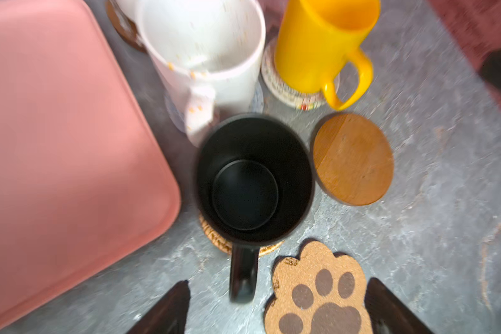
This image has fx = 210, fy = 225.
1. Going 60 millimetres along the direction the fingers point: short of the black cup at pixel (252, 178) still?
Yes.
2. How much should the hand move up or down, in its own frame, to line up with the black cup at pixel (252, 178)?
Down by 0.022 metres.
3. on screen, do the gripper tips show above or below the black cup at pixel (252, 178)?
Below.
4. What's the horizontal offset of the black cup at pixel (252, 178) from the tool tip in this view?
Left by 0.024 metres.
